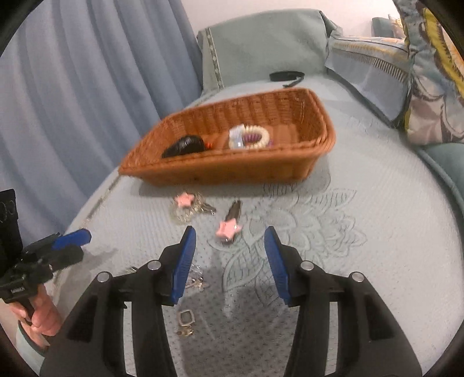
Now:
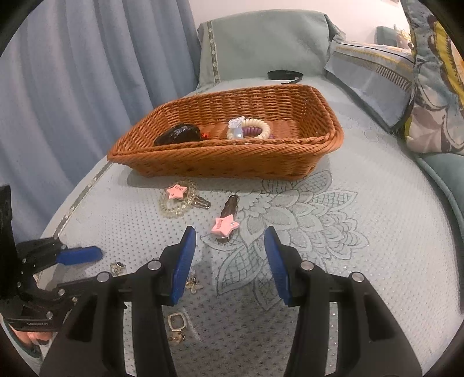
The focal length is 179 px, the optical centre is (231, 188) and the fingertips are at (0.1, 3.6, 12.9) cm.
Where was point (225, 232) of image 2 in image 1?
[228, 235]
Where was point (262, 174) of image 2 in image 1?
[263, 179]
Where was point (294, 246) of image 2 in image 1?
[293, 245]
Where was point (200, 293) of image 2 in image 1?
[207, 290]
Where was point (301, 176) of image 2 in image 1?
[300, 178]
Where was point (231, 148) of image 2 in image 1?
[231, 157]
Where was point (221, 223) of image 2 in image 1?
[225, 227]
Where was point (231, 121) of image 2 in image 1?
[231, 131]
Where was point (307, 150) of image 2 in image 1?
[302, 155]
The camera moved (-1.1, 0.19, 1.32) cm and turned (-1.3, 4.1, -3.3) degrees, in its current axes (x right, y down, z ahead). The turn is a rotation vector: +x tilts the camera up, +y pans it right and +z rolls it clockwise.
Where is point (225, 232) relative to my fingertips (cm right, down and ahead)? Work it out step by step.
In image 1: (228, 235)
Lens distortion: small
With the camera's turn undone = (228, 235) rotated by (1.3, -4.1, 3.3) degrees = (213, 230)
Shift in x = 213 − 225 = -12 px
Pixels from centre = 213 − 231 = -18 px
Depth = (focal length × move right − pixels from centre × move ahead) ÷ shift = (179 × (-1.1) − (-18) × 1.32) ÷ (-12) = (-196.9 − (-23.76)) ÷ (-12) = -173.14 ÷ (-12) = 14.4 cm
Right of the camera = (x − centre x) × depth ÷ focal length = (225 − 231) × 14.4 ÷ 179 = -0.5 cm
Down from the camera = (y − centre y) × depth ÷ focal length = (232 − 188) × 14.4 ÷ 179 = 3.5 cm
Offset = (right, down, depth) − fingertips = (-0.5, 3.5, 14.4) − (0.1, 3.6, 12.9) = (-0.6, -0.1, 1.5) cm
Between the fingers? maybe
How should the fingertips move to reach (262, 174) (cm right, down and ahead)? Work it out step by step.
In image 1: (263, 179)
Lens distortion: too large to triangulate
Depth ≈ 18.7 cm
Right of the camera = (x − centre x) × depth ÷ focal length = (262 − 231) × 18.7 ÷ 179 = 3.2 cm
Down from the camera = (y − centre y) × depth ÷ focal length = (174 − 188) × 18.7 ÷ 179 = -1.5 cm
Offset = (right, down, depth) − fingertips = (3.2, -1.5, 18.7) − (0.1, 3.6, 12.9) = (3.1, -5.1, 5.8) cm
Between the fingers? no
